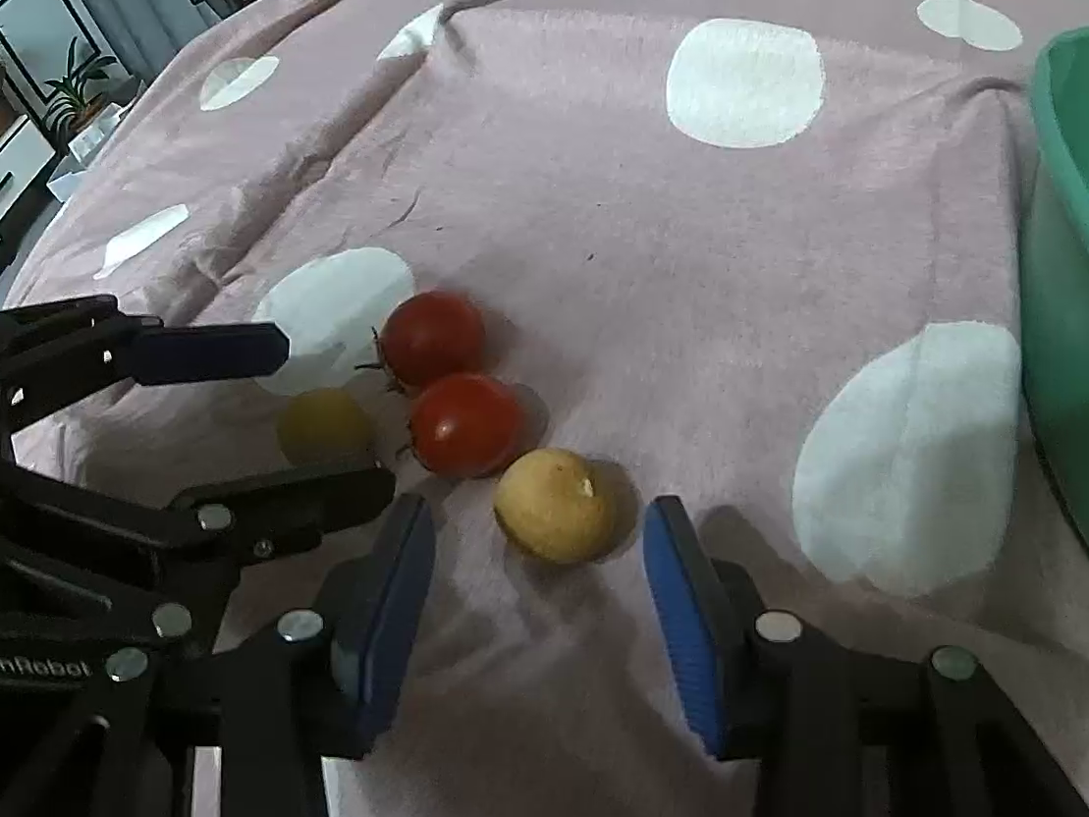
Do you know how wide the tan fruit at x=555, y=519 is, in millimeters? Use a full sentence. In reality, the tan fruit at x=555, y=519 is 24 mm wide.
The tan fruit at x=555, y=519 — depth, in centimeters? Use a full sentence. The tan fruit at x=555, y=519 sits 12.8 cm from the camera.
